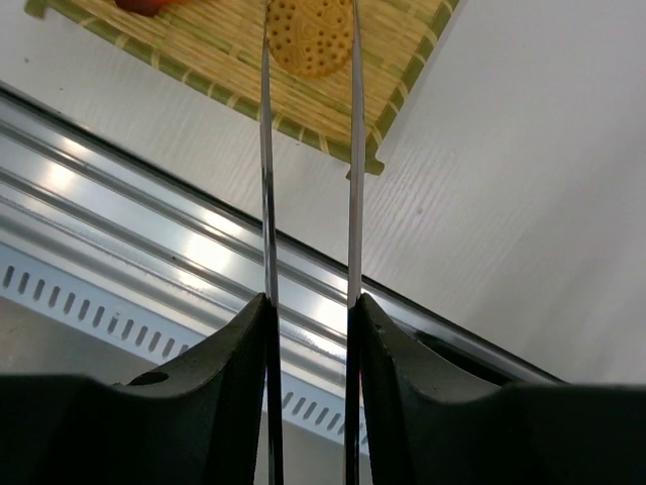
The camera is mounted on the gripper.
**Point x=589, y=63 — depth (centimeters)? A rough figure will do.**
Close to 25 centimeters.

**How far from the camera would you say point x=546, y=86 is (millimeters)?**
Looks like 249 millimeters.

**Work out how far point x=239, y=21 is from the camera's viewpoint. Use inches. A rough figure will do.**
Close to 9 inches.

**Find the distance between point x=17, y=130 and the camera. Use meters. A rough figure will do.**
Looks like 0.25 meters.

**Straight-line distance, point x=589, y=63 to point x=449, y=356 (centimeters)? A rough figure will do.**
Somewhere around 22 centimeters.

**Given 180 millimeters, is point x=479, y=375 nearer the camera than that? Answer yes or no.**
no

